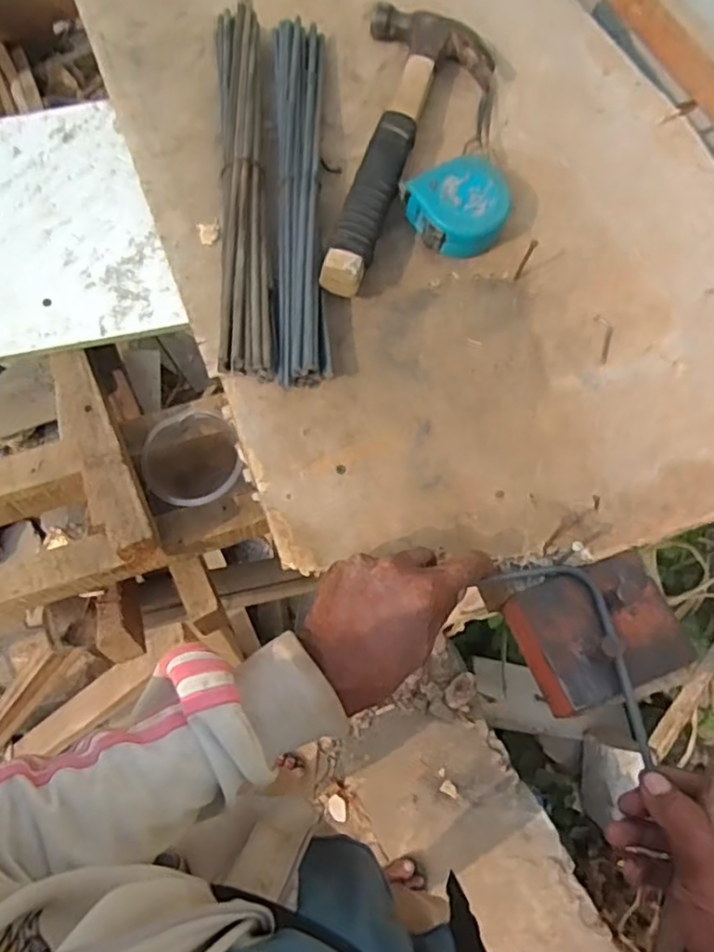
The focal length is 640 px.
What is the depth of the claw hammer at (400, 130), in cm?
57.8
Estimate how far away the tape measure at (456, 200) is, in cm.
55.6
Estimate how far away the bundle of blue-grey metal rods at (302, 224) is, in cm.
57.7
